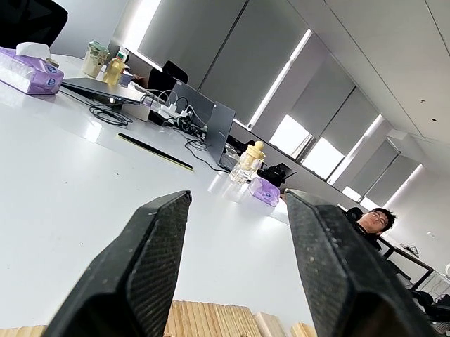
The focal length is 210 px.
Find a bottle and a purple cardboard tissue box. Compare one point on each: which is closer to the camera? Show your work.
Bottle: at (250, 161), depth ~ 81.0 cm
Purple cardboard tissue box: at (29, 74), depth ~ 44.0 cm
Depths: 44.0 < 81.0
Closer to the camera: purple cardboard tissue box
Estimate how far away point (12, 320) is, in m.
0.14
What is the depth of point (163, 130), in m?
0.89
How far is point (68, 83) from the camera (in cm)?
63.1
